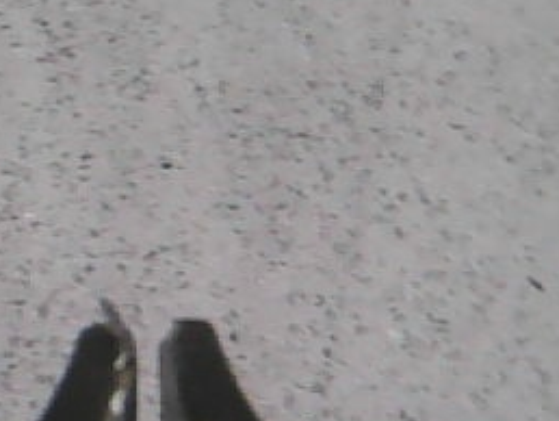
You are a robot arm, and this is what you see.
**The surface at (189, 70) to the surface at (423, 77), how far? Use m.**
0.062 m

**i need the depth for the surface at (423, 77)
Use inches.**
11.4 in

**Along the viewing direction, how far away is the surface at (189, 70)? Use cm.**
28.5 cm

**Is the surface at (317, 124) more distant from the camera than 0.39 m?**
no

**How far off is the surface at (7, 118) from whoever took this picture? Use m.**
0.272 m

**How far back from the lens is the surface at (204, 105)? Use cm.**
27.9 cm

